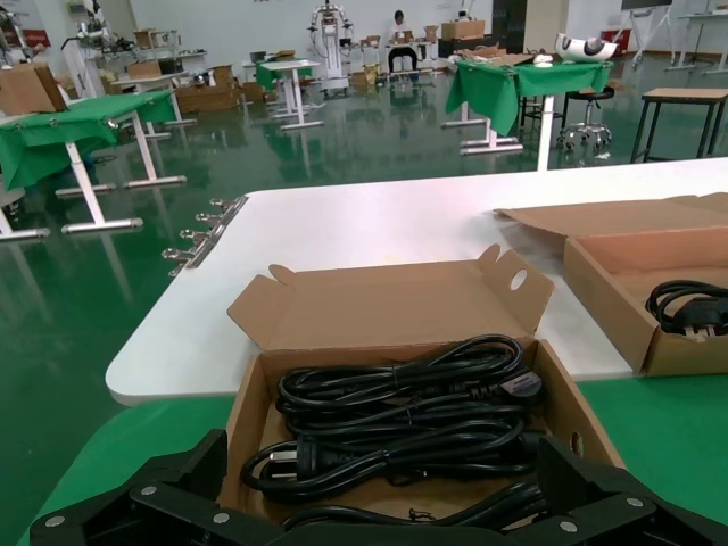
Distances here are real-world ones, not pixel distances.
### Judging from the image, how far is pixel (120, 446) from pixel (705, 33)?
As the crow flies, pixel (120, 446) to pixel (705, 33) is 735.2cm.

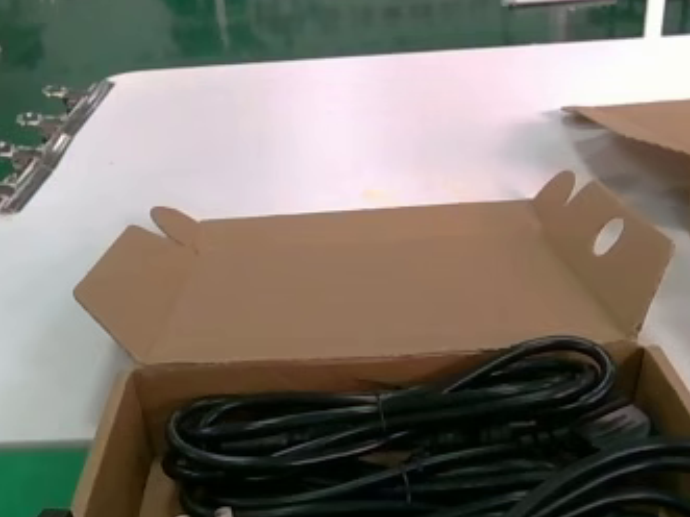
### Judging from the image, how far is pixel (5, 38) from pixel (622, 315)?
As the crow flies, pixel (5, 38) to pixel (622, 315) is 452.7cm.

